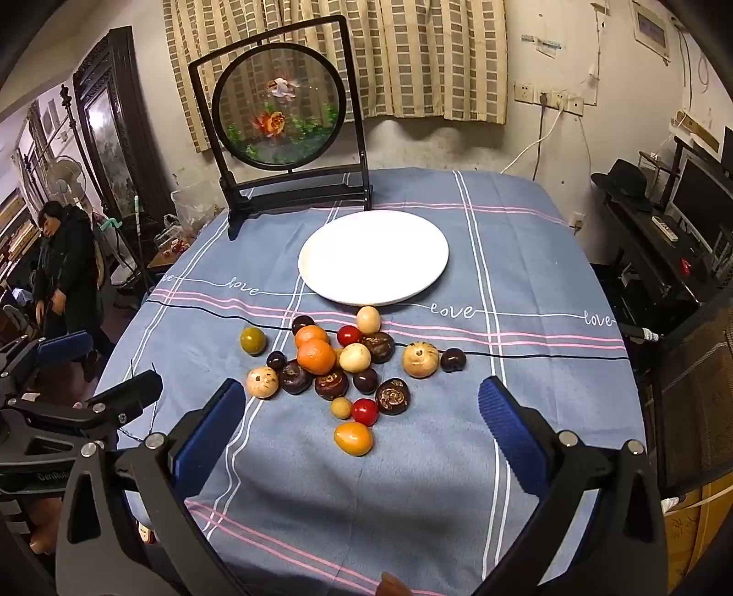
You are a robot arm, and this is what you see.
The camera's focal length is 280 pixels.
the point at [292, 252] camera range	54.5 cm
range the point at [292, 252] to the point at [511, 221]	45.5 cm
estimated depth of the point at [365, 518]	22.5 cm
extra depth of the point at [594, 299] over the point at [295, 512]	12.4 cm
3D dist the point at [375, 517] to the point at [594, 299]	45.9 cm
